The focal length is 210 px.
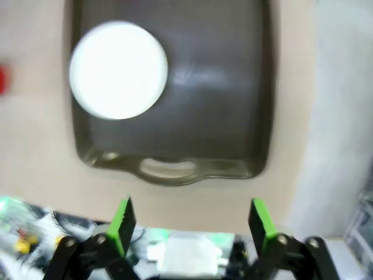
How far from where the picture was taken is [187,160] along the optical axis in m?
0.316

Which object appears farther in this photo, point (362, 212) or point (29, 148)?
point (362, 212)

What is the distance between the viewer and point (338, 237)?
4.554 feet

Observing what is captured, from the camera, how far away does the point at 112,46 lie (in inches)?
8.61

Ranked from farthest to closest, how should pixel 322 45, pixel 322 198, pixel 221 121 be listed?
pixel 322 198 → pixel 322 45 → pixel 221 121

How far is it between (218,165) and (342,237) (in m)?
1.873

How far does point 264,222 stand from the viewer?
0.103 meters

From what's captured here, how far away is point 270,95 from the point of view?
0.272 m

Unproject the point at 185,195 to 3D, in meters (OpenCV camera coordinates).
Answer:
(-0.006, 0.083, 0.342)

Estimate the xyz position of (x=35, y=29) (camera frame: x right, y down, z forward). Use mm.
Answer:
(-263, -197, 254)

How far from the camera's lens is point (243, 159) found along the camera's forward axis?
0.311m

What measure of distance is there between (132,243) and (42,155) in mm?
390

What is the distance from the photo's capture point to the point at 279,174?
0.318 meters

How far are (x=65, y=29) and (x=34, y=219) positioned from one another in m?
0.665

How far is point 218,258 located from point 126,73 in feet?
1.745

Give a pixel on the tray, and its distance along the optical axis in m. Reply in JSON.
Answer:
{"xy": [221, 116], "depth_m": 0.292}

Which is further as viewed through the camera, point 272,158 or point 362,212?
point 362,212

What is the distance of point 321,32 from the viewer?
0.906 m
